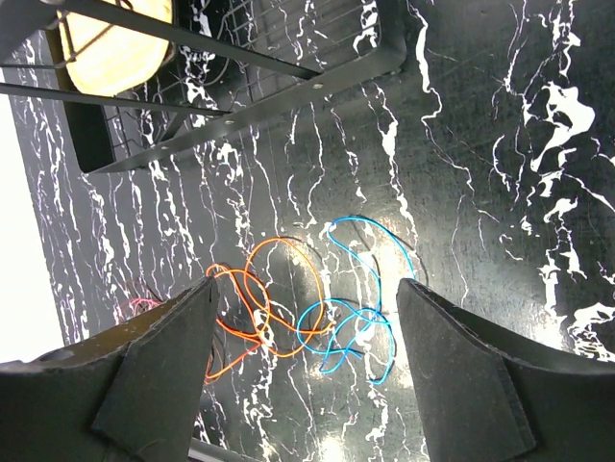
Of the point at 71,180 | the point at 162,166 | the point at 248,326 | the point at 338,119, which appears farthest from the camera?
the point at 71,180

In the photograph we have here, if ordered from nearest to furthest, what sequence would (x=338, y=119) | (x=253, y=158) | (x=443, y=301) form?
(x=443, y=301)
(x=338, y=119)
(x=253, y=158)

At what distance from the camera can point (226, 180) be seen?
16.77 inches

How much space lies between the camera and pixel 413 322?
0.125 metres

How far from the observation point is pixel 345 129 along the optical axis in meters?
0.337

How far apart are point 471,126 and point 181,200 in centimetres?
34.6

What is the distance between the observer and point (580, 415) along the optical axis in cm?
5.3

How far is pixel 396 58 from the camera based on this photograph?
27.2cm

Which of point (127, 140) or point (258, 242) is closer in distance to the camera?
point (258, 242)

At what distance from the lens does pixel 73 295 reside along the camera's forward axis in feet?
2.220

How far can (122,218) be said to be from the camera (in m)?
0.550

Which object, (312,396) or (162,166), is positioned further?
(162,166)

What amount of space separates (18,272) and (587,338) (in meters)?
0.899

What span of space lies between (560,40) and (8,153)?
90.0cm

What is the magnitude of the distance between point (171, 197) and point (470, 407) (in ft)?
1.518

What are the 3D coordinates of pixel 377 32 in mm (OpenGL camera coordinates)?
(54, 167, -307)

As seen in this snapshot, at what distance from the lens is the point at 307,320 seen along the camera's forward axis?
39.5cm

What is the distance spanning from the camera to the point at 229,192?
42.7 cm

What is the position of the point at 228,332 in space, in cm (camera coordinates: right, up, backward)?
(-10.3, -12.1, -46.7)

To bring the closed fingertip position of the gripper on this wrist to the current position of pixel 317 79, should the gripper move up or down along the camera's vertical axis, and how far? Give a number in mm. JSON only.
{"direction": "up", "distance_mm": 133}

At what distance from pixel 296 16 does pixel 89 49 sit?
25.8 cm

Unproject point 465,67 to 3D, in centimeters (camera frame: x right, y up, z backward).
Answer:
(11.5, 12.4, -27.7)

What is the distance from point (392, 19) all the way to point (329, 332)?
0.920ft

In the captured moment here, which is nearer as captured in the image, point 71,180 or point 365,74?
point 365,74

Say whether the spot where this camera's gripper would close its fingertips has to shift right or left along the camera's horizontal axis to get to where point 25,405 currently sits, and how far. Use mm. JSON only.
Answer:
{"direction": "left", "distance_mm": 37}

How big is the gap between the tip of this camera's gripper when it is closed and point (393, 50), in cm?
19.4

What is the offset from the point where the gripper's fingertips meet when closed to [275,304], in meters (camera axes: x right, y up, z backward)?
(-0.038, -0.057, -0.267)
